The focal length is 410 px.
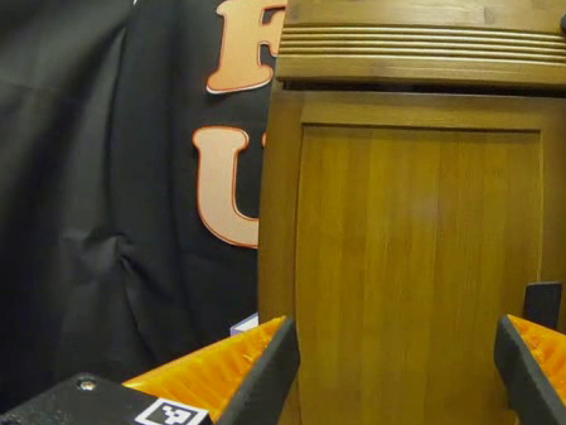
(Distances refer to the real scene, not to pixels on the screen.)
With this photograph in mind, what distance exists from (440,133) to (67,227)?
0.933 meters

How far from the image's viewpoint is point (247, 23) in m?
0.924

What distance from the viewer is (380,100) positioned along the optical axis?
31.3 centimetres

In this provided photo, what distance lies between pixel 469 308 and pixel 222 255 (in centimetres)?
77.4

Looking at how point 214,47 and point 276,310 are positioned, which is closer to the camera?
point 276,310

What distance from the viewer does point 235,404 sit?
10.6 cm

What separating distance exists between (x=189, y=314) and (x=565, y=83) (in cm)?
106.3

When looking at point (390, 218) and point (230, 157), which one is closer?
point (390, 218)

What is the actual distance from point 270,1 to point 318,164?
0.789 m

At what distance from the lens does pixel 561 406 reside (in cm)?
7.9

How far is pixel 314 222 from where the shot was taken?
1.130ft

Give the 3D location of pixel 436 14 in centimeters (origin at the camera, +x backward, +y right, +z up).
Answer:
(-28.6, 12.6, 19.1)

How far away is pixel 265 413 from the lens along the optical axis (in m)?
0.121

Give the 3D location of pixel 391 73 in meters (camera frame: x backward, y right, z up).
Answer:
(-0.301, 0.086, 0.128)

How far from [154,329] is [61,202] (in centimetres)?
43.5

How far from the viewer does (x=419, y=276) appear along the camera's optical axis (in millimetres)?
326

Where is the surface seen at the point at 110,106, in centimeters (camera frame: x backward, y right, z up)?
(-101.1, -49.0, 28.9)

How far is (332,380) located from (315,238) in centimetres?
16.2

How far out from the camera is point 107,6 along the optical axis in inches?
37.14

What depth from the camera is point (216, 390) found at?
0.369 ft

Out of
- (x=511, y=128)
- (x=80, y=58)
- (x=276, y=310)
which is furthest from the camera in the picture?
(x=80, y=58)

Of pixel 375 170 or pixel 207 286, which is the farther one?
pixel 207 286

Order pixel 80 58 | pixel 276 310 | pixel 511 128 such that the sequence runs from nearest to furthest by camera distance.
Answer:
pixel 511 128 → pixel 276 310 → pixel 80 58
